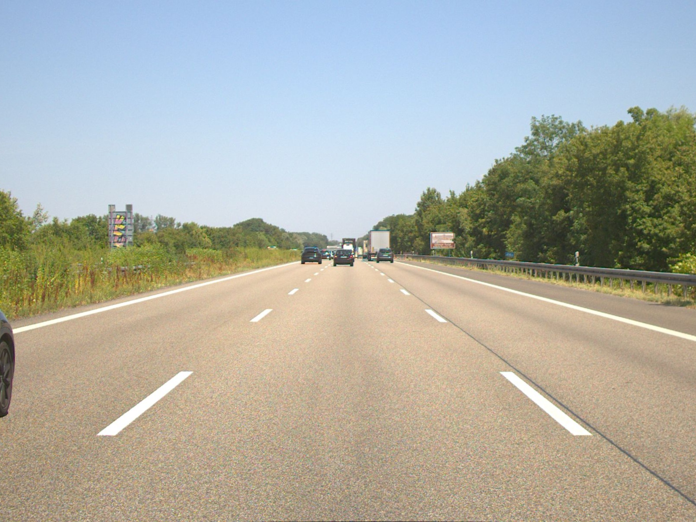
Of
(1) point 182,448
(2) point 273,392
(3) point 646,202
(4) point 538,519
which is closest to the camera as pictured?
(4) point 538,519

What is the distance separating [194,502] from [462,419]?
4.73 m

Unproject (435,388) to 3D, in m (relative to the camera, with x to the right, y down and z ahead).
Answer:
(0.95, 1.38, 16.26)

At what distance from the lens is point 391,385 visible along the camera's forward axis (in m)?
16.5

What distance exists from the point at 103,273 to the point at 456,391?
27218mm

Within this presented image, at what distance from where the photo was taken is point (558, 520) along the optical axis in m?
8.38

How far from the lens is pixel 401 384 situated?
1655 cm

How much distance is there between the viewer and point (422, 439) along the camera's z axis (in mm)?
11942

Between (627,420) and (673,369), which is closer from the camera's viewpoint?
(627,420)

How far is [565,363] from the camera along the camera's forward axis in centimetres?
1975

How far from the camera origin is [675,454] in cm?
1119

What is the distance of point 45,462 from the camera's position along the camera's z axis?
10.6 meters

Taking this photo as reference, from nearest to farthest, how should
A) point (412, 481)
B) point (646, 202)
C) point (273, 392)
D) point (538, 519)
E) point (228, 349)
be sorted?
point (538, 519), point (412, 481), point (273, 392), point (228, 349), point (646, 202)

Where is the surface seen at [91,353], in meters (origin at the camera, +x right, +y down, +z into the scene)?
(-3.58, 1.29, 20.87)

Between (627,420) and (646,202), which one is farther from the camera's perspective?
(646,202)

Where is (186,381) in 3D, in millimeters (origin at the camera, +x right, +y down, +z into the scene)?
(-1814, 1349, 16765)

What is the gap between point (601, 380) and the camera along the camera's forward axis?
17348 millimetres

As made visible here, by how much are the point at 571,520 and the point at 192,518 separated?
213 cm

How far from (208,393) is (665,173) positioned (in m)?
54.3

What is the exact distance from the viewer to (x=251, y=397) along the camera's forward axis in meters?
15.1

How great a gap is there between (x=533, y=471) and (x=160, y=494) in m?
2.63

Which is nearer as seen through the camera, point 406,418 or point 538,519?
point 538,519

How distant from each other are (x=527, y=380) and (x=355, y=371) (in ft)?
7.39
